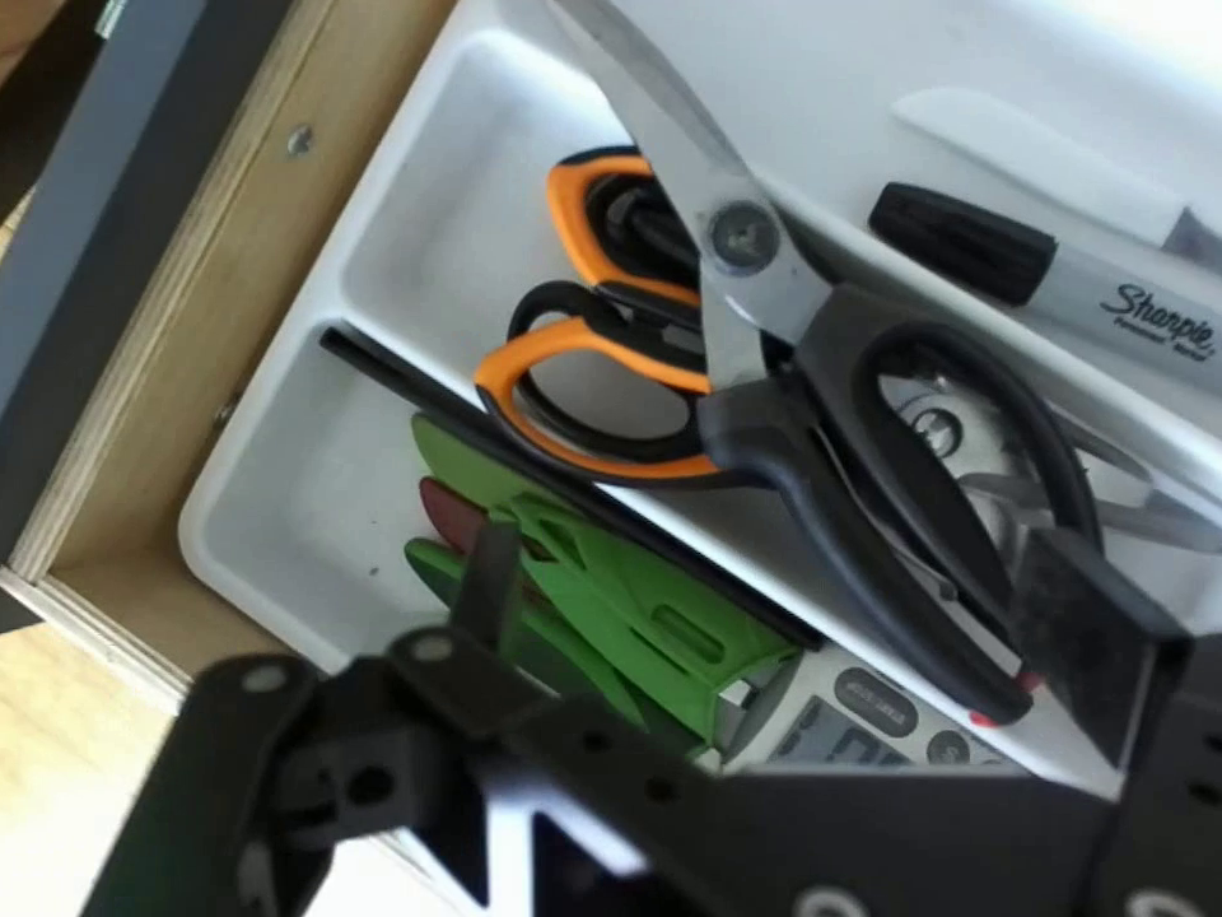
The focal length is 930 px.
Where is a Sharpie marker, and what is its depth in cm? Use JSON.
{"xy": [998, 256], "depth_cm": 26.8}
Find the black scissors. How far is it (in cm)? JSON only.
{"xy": [801, 428], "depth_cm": 22.7}
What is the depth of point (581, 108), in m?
0.271
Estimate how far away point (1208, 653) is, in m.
0.116
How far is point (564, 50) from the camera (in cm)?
26.4
